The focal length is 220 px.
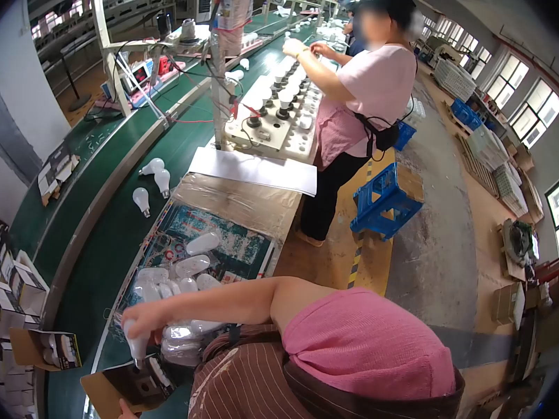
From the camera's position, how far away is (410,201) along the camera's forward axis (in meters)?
1.25

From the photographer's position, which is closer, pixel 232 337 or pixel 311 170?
pixel 232 337

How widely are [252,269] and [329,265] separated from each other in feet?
3.23

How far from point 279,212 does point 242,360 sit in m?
0.54

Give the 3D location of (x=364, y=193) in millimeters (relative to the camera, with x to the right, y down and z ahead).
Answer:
(657, -125, 1575)

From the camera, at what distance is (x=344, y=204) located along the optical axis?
170.8 centimetres

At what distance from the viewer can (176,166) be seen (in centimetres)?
73.3

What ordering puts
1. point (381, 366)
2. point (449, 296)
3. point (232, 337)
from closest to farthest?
point (381, 366) → point (232, 337) → point (449, 296)

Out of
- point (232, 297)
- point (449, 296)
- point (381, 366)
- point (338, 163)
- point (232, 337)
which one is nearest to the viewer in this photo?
point (381, 366)

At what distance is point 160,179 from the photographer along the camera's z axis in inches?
26.32

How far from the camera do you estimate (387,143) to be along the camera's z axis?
2.720 ft

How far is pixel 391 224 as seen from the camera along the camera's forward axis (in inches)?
60.33

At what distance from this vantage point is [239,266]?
2.046 feet

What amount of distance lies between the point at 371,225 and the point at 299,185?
100.9 centimetres

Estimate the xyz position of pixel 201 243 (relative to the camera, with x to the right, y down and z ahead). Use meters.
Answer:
(-0.239, 0.105, 0.627)

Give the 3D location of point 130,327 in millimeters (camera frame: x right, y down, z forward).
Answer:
(-266, 212, 273)

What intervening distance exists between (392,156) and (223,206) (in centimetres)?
219.4

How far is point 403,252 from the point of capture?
64.67 inches

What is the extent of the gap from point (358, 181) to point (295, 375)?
188.4 cm

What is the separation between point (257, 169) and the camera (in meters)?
0.79

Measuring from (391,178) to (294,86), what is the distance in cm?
88.6

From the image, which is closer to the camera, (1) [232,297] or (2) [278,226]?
(1) [232,297]

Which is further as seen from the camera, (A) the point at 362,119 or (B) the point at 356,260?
(B) the point at 356,260
